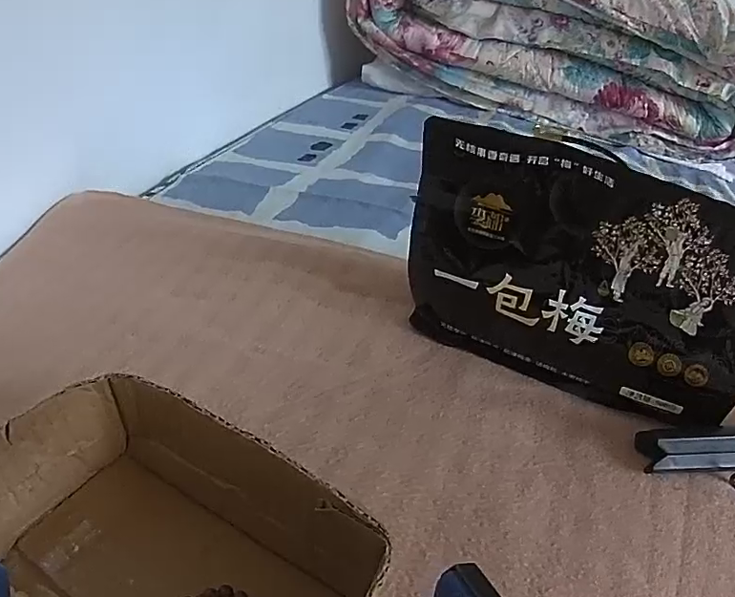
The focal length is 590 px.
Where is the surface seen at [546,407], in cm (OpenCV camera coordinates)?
(11.7, 6.5, 36.3)

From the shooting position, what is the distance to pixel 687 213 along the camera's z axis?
298 millimetres

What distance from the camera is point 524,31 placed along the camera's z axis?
90.1cm

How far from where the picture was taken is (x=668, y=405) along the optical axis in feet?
1.131

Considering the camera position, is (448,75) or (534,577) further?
(448,75)

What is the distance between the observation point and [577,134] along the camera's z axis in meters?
0.941

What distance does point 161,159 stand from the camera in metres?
0.655

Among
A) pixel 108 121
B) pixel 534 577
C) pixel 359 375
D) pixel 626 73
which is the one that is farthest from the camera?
pixel 626 73

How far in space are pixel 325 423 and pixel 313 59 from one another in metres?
0.811

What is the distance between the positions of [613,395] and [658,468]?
5.9cm

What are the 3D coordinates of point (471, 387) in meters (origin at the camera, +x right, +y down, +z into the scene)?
(0.067, 0.054, 0.371)

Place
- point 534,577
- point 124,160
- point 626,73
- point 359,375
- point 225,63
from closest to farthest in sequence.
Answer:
point 534,577
point 359,375
point 124,160
point 225,63
point 626,73

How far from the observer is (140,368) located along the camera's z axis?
0.352 meters

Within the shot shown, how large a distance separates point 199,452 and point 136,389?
1.66 inches

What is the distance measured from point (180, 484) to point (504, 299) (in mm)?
221

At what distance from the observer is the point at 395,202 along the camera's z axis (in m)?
0.606

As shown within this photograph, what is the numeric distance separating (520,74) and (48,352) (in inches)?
33.78

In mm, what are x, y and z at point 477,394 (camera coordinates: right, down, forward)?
(71, 58, 366)

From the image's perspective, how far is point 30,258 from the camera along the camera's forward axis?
1.458ft

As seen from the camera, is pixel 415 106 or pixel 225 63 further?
pixel 415 106

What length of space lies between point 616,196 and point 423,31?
0.735 metres

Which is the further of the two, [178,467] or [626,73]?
[626,73]

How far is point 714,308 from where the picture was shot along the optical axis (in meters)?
0.312
